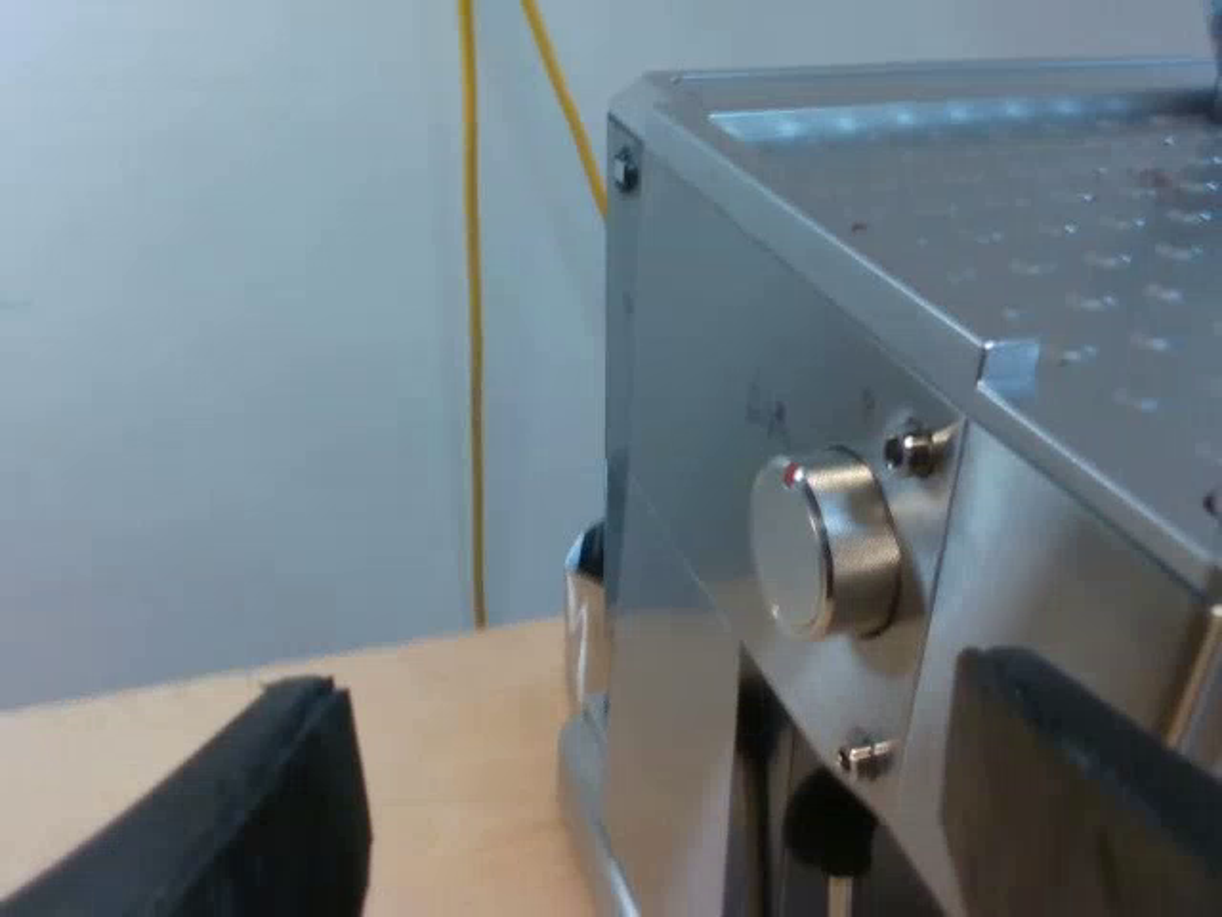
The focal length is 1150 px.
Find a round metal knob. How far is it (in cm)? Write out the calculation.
Position in the image: (827, 545)
Edges: (827, 459), (827, 633)
Span in the image = 633 − 459 = 174 px
True span ≈ 3.4 cm
Depth = focal length × true span / span in the image = 1150 × 3.4 / 174 = 22.5 cm
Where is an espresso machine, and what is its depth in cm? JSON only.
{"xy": [669, 383], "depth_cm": 33.4}
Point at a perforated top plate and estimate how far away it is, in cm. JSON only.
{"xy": [1070, 249], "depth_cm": 23.6}
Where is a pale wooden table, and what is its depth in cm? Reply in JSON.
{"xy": [442, 726], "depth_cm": 58.1}
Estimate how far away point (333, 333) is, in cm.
101.1
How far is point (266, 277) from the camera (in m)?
0.973
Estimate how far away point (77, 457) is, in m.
0.986
